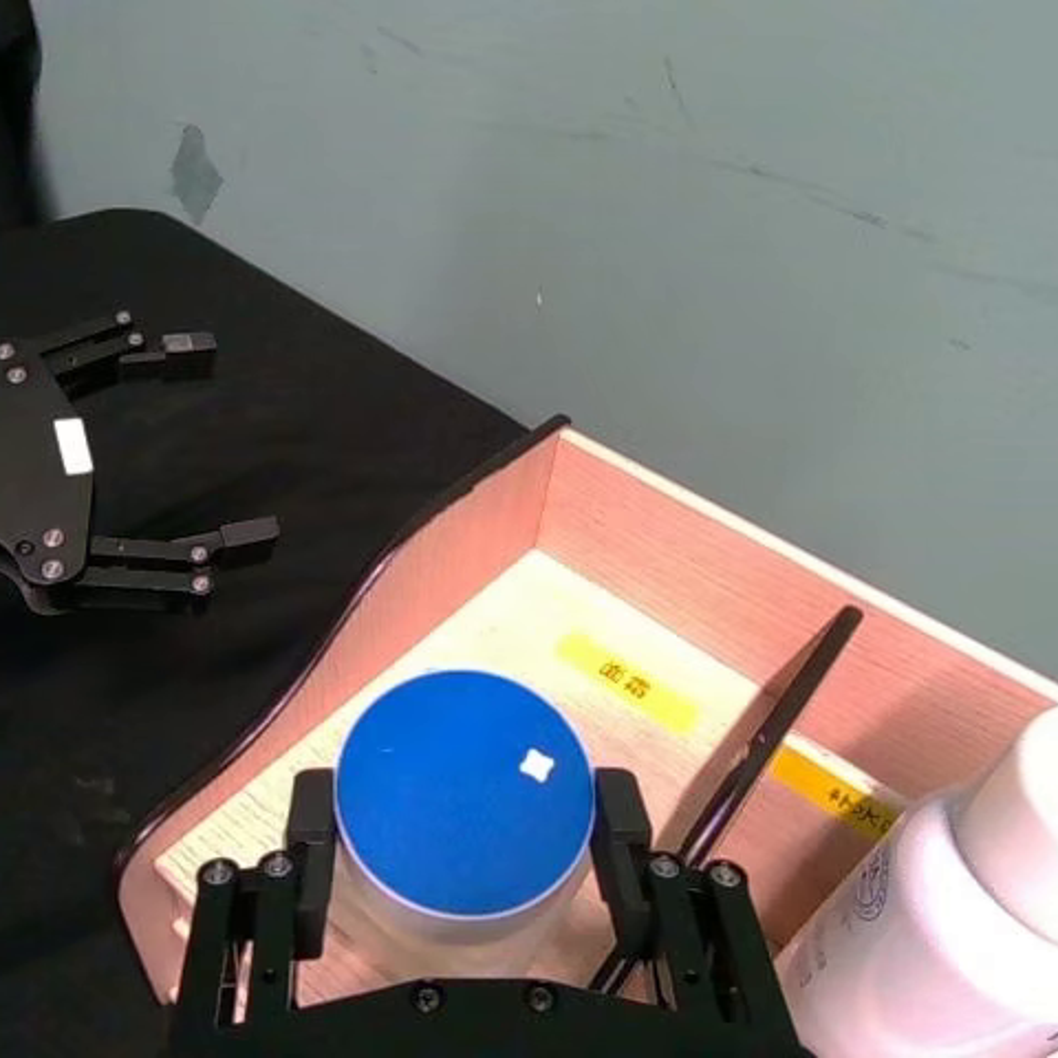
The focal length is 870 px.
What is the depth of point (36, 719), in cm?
35.3
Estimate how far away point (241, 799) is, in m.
0.24
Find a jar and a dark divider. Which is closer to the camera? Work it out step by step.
Jar: at (461, 818), depth ≈ 15.6 cm
Dark divider: at (761, 737), depth ≈ 21.2 cm
Depths: 15.6 < 21.2
Closer: jar
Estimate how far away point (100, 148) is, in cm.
76.7
